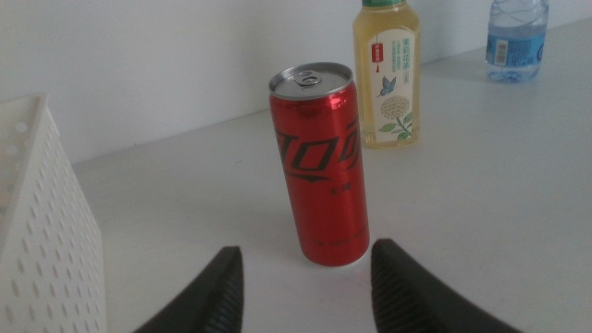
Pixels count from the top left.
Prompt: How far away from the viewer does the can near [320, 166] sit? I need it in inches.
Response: 10.1 in.

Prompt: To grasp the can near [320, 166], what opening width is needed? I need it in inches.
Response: 2.0 in.

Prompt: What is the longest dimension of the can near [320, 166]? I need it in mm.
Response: 148 mm.

